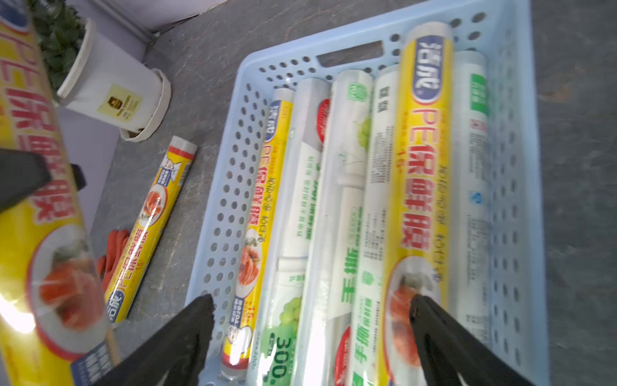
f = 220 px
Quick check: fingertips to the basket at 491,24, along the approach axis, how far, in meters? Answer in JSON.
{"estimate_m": 0.139}

